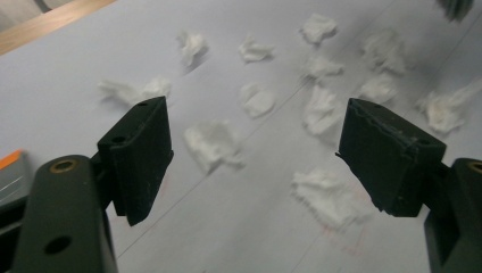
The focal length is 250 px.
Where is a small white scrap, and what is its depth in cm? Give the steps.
Position in the image: (256, 98)
Endpoints: (242, 106), (270, 92)
Size in the image = √((270 - 242)² + (106 - 92)²) = 31 px
Actual size ≈ 3.1 cm
Distance from the camera = focal length × actual size / size in the image = 250 × 3.1 / 31 = 25.0 cm
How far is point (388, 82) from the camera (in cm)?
24.7
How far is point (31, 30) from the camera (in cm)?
35.6
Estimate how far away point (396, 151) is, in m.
0.078
